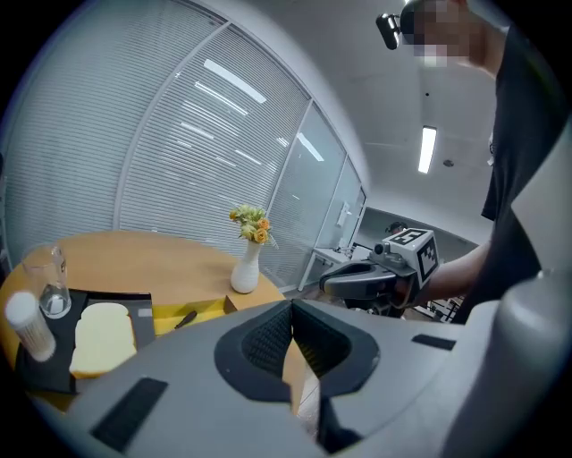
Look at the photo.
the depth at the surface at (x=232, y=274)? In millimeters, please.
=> Estimated at 467 millimetres.
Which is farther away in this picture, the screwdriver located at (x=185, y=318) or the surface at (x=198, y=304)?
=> Looks like the surface at (x=198, y=304).
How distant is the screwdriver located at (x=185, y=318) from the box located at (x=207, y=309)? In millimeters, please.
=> 72 millimetres or so.
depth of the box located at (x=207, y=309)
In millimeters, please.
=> It's 311 millimetres away.
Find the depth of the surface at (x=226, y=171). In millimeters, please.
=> The camera is 866 millimetres from the surface at (x=226, y=171).
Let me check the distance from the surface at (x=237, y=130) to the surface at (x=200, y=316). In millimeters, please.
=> roughly 1087 millimetres
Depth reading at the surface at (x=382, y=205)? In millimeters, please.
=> The surface at (x=382, y=205) sits about 3167 millimetres away.
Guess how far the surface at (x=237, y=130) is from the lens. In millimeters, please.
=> I'd say 802 millimetres.
